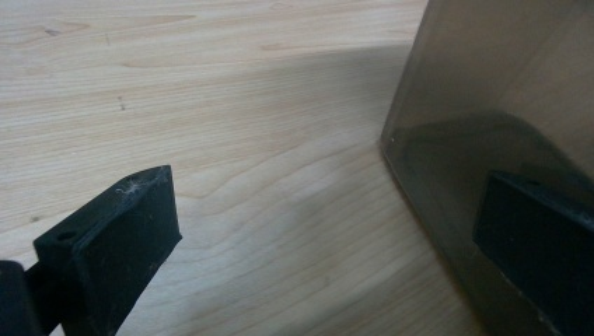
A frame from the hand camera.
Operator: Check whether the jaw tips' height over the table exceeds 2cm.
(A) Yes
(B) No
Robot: A
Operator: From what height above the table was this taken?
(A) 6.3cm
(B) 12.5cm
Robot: B
